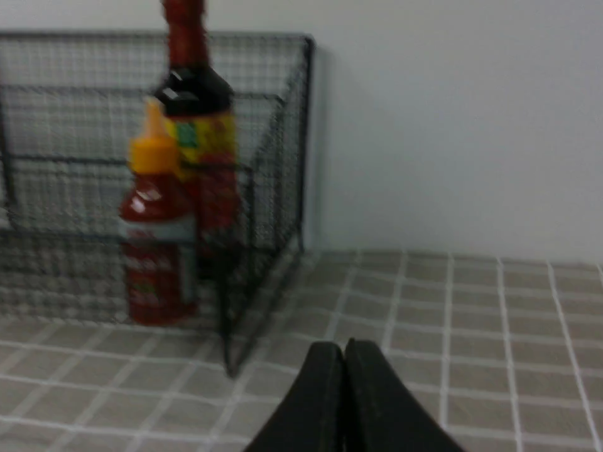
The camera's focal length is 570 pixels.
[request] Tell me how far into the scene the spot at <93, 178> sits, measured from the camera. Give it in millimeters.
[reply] 674 millimeters
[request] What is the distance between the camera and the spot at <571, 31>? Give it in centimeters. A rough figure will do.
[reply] 50 centimeters
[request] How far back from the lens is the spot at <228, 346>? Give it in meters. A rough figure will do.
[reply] 0.43 meters
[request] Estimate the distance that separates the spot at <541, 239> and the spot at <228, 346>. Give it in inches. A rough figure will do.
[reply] 14 inches
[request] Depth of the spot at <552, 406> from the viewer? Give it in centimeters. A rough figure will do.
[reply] 40 centimeters
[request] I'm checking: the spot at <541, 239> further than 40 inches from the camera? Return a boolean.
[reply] false
